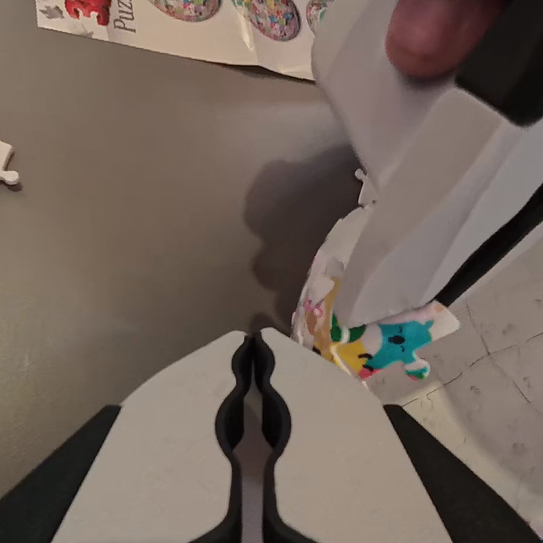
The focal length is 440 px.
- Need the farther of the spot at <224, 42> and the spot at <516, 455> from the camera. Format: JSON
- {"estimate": "spot at <224, 42>"}
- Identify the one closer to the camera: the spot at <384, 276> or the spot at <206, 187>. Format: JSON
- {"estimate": "spot at <384, 276>"}
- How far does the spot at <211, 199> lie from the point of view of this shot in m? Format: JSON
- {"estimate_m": 0.222}
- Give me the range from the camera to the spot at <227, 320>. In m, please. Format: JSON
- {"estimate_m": 0.197}
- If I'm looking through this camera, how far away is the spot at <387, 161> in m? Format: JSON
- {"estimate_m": 0.095}
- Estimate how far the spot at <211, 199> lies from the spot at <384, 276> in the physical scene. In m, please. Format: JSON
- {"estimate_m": 0.140}
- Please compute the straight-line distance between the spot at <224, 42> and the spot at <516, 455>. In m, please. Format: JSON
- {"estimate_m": 0.245}
